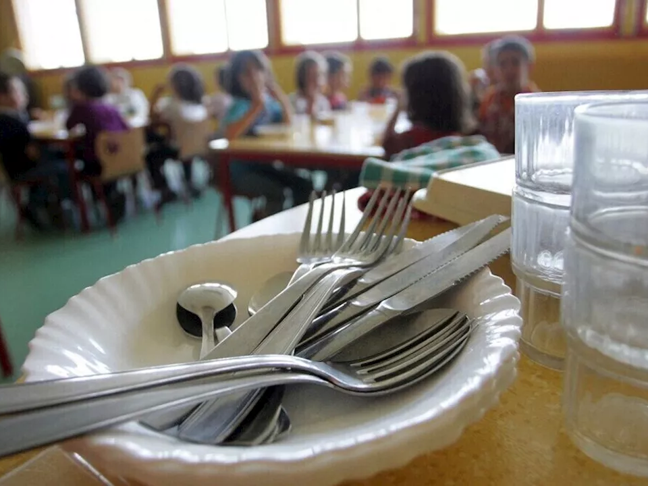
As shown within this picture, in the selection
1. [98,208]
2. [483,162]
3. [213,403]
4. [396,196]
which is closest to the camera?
[213,403]

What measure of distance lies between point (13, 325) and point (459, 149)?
1.90 meters

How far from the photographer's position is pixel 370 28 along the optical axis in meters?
4.98

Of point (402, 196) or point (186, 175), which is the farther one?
point (186, 175)

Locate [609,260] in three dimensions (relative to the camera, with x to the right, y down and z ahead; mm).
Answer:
(141, 8, 257)

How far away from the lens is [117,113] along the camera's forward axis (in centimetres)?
312

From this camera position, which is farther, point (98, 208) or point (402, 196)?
point (98, 208)

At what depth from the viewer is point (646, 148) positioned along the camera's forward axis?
0.77ft

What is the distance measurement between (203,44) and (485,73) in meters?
3.78

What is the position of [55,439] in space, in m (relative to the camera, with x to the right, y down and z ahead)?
(-0.11, 0.08, 0.21)

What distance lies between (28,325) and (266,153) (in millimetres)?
1123

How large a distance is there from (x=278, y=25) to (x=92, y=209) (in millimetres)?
2881

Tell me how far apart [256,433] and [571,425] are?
184 millimetres

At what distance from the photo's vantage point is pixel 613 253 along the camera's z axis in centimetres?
25

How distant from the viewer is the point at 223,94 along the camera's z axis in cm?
409

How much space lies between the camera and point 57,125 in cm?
363

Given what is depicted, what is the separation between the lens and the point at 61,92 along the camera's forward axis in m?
7.01

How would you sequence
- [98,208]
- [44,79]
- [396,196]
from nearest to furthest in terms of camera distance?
[396,196] → [98,208] → [44,79]

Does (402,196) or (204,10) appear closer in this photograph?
(402,196)

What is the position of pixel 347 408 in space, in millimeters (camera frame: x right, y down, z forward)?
(13, 95, 302)

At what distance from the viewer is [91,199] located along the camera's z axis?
3.90m

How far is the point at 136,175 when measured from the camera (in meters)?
3.44

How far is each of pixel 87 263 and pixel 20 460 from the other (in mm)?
2526
